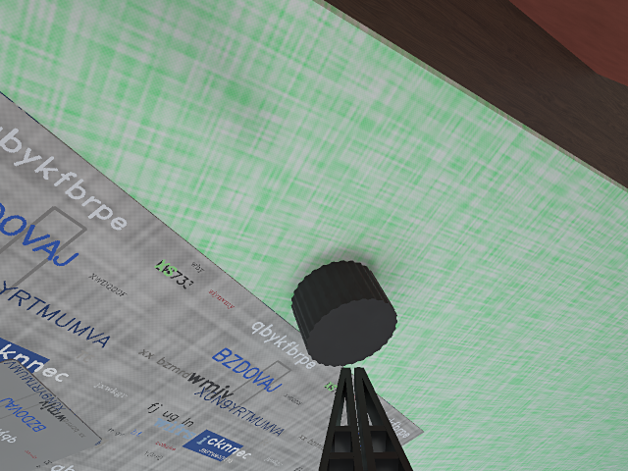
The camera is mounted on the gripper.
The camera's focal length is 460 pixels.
The card sideways from the fingers: how far? In centimetres, please. Use a full sentence. Compared with the fingertips, the card sits off to the side by 15.8 cm to the left.
How far left/right, up/down and in/out from the fingertips is the spot at (2, 160)? In centimetres, please. Use a full sentence. For the jaws to reach the spot at (2, 160), they need to travel 12.1 cm to the left, 5.8 cm up and 4.4 cm forward.
Should the end effector go left or right so it's aligned with the spot at (235, 150)? Use a full sentence. To grasp the spot at (235, 150), the jaws have to slide left.
What lateral and vertical jog brings the TCP onto the line toward the spot at (326, 11)? In centimetres, please. Use a full sentence. To aim the arm at the spot at (326, 11), jog it 0.8 cm to the left and 10.7 cm up.
After going 3 cm forward, am I still short of the card? Answer yes or no. yes
